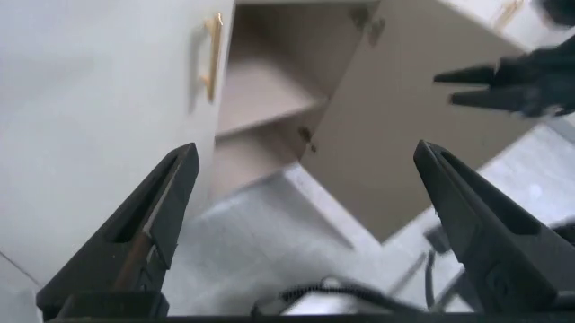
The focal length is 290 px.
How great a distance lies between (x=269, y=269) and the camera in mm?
915

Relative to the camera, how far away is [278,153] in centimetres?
102.1

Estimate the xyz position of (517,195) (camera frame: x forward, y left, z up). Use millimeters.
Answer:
(1564, -1242, -159)

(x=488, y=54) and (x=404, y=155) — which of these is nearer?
(x=488, y=54)

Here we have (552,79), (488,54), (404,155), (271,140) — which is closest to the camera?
(552,79)

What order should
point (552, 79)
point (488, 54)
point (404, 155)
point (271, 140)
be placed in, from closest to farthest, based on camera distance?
1. point (552, 79)
2. point (488, 54)
3. point (404, 155)
4. point (271, 140)

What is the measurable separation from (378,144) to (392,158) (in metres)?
0.051

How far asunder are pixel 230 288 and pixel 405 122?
657 millimetres

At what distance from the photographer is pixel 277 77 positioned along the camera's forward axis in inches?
32.67

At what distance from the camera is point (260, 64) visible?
0.844 m

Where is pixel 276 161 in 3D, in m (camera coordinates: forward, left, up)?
(1.000, 0.038, 0.016)

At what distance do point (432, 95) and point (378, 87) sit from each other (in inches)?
5.15

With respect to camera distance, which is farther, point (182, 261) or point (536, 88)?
point (182, 261)

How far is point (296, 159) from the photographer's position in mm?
1049

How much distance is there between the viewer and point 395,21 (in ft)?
2.082

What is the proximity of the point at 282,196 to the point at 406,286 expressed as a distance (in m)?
0.565

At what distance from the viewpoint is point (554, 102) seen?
13.70 inches

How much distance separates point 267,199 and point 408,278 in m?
0.610

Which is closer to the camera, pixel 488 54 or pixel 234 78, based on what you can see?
pixel 488 54

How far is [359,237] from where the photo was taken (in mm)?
1112

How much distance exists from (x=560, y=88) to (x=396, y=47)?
365mm

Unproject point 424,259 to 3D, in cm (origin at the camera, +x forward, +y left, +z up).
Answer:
(117.9, -55.4, -38.1)

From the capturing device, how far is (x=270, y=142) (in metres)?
1.038
